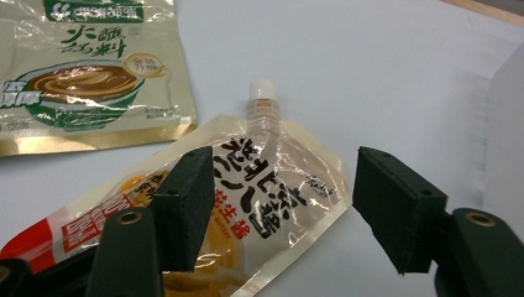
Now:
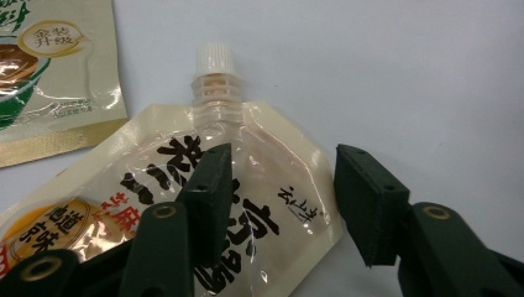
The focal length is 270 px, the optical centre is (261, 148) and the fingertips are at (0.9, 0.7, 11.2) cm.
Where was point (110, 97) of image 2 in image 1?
[185, 108]
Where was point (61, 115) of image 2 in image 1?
[151, 117]
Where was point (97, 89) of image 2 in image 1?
[175, 102]
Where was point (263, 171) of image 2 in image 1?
[294, 166]
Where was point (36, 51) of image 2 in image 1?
[135, 72]
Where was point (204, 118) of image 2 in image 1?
[255, 127]
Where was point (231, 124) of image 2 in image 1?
[273, 133]
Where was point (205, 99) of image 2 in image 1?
[257, 115]
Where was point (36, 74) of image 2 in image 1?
[135, 88]
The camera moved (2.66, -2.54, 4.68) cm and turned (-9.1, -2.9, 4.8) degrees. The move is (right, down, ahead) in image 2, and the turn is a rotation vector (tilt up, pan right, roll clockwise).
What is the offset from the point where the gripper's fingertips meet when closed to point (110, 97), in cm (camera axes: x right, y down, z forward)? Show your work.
Match in image 1: (185, 108)
Lens distortion: small
Without the rotation = (185, 108) rotated by (9.1, 2.9, -4.8) degrees = (192, 70)
Disparity in x = 192 - 110 = 82 px
Pixels from centre = 192 - 261 = -69 px
Depth = (focal length * move right - pixels from centre * move ahead) / disparity = (270 * 2.66 - (-69) * 4.68) / 82 = (718.2 - (-322.92)) / 82 = 1041.12 / 82 = 12.7 cm
Right of the camera = (x - centre x) * depth / focal length = (110 - 261) * 12.7 / 270 = -7.1 cm
Down from the camera = (y - centre y) * depth / focal length = (97 - 148) * 12.7 / 270 = -2.4 cm
From the fingertips = (right, down, depth) - fingertips = (-7.1, -2.4, 12.7) - (0.9, 0.7, 11.2) = (-8.0, -3.1, 1.5) cm
Would the fingertips close on that exact spot? no
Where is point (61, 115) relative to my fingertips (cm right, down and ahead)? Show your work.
Match in image 1: (151, 117)
Lens distortion: small
Without the rotation = (151, 117) rotated by (9.1, 2.9, -4.8) degrees = (160, 82)
Disparity in x = 160 - 61 = 99 px
Pixels from centre = 160 - 261 = -101 px
Depth = (focal length * move right - pixels from centre * move ahead) / disparity = (270 * 2.66 - (-101) * 4.68) / 99 = (718.2 - (-472.68)) / 99 = 1190.88 / 99 = 12.0 cm
Right of the camera = (x - centre x) * depth / focal length = (61 - 261) * 12.0 / 270 = -8.9 cm
Down from the camera = (y - centre y) * depth / focal length = (115 - 148) * 12.0 / 270 = -1.5 cm
From the fingertips = (right, down, depth) - fingertips = (-8.9, -1.5, 12.0) - (0.9, 0.7, 11.2) = (-9.8, -2.2, 0.8) cm
Would the fingertips close on that exact spot? no
